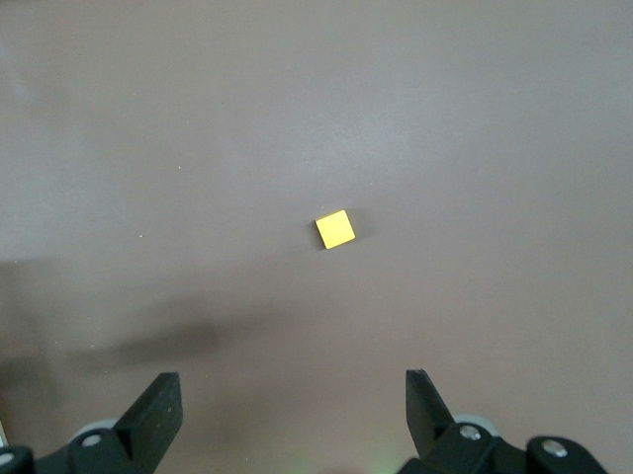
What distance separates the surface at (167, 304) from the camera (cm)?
about 67.7 cm
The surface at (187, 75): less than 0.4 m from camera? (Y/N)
N
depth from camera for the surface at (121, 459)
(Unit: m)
about 0.089 m
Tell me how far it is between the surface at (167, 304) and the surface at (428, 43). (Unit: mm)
about 637 mm
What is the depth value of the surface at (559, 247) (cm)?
about 68.5 cm
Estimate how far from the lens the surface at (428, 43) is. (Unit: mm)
about 640 mm
